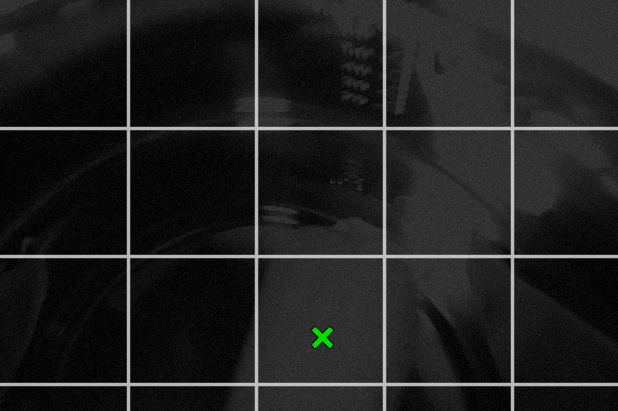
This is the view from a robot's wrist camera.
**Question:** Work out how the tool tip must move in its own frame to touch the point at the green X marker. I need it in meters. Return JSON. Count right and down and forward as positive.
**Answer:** {"right_m": 0.014, "down_m": 0.019, "forward_m": -0.003}

